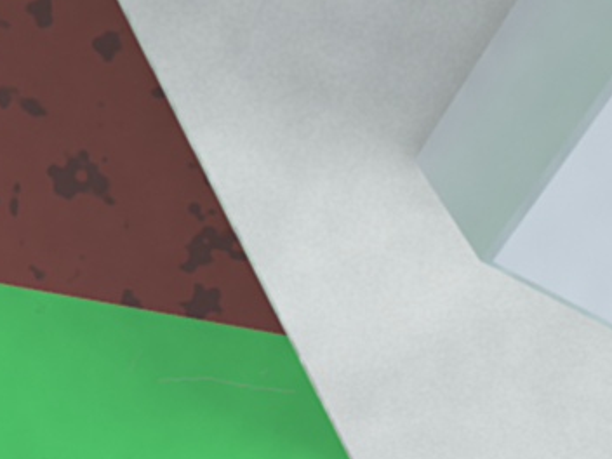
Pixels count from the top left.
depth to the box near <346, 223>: 16.0 centimeters
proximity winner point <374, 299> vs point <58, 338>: point <374, 299>
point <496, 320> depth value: 17.0 centimeters
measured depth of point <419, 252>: 16.3 centimeters
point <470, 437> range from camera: 18.0 centimeters
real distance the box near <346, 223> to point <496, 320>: 3.7 centimeters
